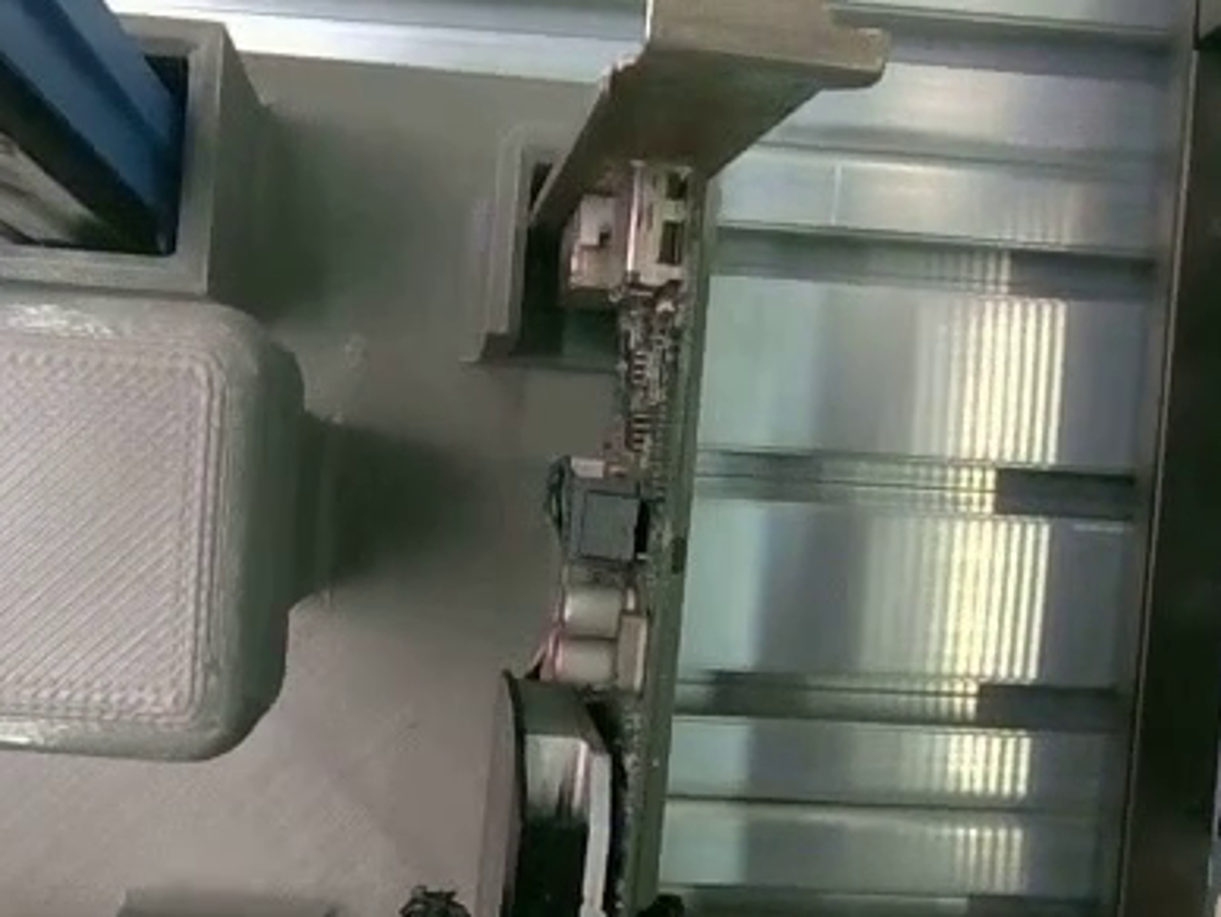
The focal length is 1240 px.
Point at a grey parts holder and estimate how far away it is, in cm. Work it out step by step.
Pixel: (51, 519)
Endpoints: (39, 748), (66, 291)
Span in pixels = √((66 - 39)² + (748 - 291)²) = 458 px
True span ≈ 2.8 cm
Distance = focal length × true span / span in pixels = 1240 × 2.8 / 458 = 7.6 cm
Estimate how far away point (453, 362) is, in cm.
21.4
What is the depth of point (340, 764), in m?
0.219
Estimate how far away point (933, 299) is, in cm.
22.3
